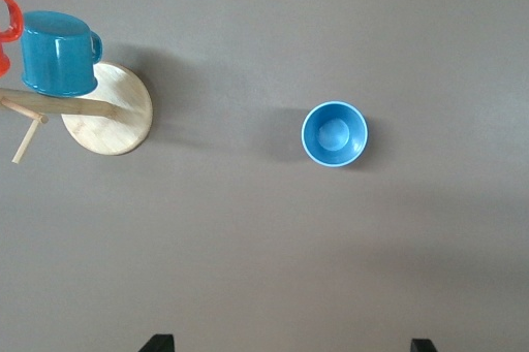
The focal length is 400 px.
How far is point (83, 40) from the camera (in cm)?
43.6
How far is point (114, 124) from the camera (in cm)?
57.9
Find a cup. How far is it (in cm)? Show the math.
Position in the image: (61, 50)
Edges: (61, 13), (61, 96)
Size in the image = 96 − 13 = 83 px
Physical size ≈ 8.8 cm
Distance = focal length × physical size / size in the image = 400 × 8.8 / 83 = 42.4 cm
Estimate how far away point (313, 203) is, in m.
0.610
